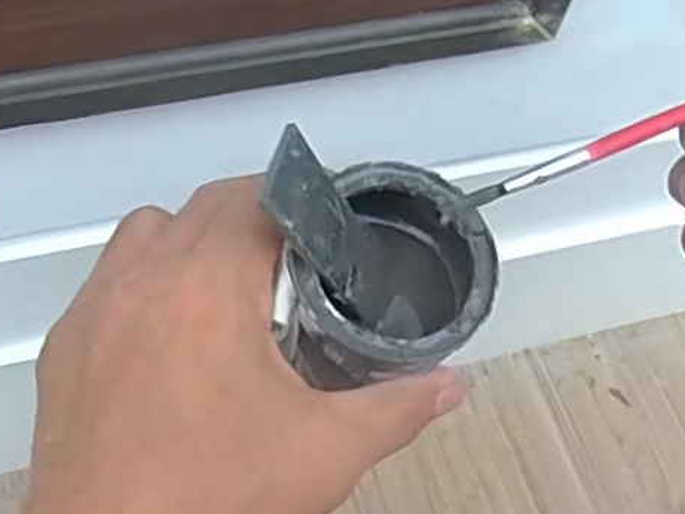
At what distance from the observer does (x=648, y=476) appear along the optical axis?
2.416 feet

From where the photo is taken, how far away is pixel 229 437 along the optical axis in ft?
0.772

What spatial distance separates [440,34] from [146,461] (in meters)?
0.261

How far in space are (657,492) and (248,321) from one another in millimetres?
586

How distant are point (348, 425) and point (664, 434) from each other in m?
0.579

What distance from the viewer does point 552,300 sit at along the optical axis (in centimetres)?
81.5

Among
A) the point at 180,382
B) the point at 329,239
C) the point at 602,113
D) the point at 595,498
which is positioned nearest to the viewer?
the point at 180,382

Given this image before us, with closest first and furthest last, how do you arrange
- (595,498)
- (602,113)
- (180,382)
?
(180,382) → (602,113) → (595,498)

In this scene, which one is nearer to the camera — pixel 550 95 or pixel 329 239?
pixel 329 239

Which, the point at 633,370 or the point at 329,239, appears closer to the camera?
the point at 329,239

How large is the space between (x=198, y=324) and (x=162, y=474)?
4.1cm

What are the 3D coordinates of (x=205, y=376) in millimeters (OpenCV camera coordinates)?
(-38, 32, 236)

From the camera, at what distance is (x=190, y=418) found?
0.762 feet

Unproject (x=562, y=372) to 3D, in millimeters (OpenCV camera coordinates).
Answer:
(192, 101, 775)

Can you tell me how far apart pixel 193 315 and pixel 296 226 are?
0.126 feet

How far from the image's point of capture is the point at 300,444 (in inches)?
9.61

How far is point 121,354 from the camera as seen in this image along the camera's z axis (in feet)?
0.793

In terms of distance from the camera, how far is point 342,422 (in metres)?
0.258

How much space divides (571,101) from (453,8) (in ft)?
0.482

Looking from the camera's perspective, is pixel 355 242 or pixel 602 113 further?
pixel 602 113

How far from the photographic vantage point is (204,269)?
247 mm

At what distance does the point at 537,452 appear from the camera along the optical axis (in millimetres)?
734

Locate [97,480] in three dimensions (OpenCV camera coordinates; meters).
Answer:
(-0.065, 0.059, 0.228)
